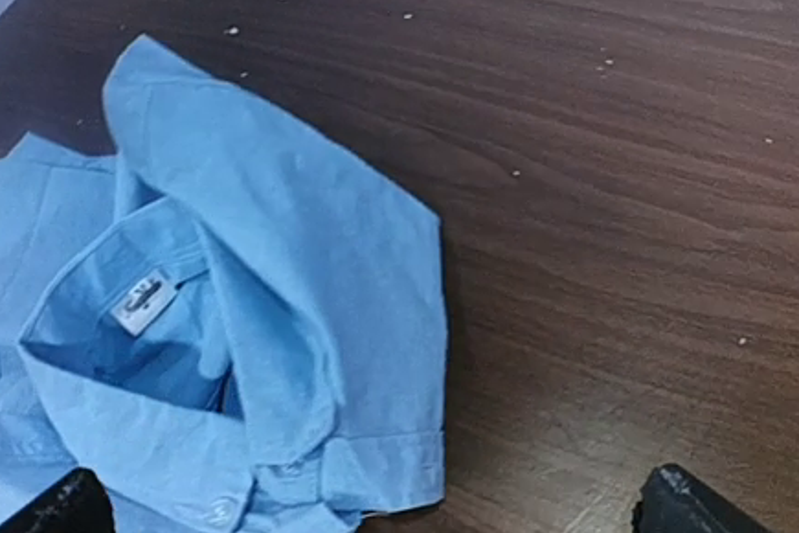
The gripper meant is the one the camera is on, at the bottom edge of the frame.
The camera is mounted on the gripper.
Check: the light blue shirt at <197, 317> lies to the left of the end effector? Yes.
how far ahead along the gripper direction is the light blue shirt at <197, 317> Along where the gripper points, the separation between its tips and the light blue shirt at <197, 317> is 18.2 cm.
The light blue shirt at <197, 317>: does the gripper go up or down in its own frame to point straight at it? For pointing at the light blue shirt at <197, 317>, the required vertical shift in the tool frame is down.
